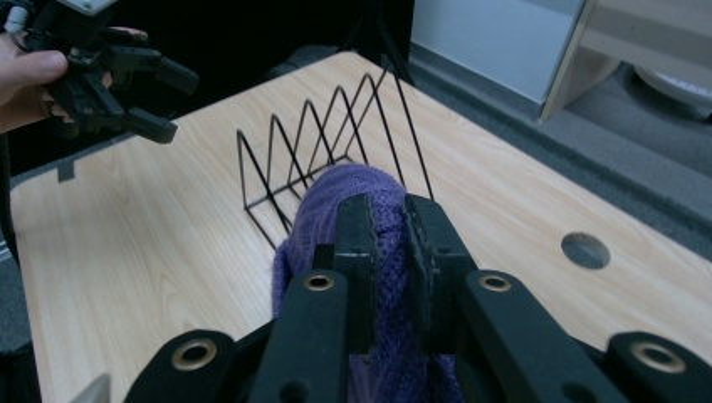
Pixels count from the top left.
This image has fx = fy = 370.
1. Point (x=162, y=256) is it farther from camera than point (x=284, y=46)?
No
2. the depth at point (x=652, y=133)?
141.3 cm
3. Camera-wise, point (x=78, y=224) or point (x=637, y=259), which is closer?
Point (x=637, y=259)
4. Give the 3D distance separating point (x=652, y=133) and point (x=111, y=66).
176.0 cm
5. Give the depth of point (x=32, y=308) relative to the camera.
38.0 cm
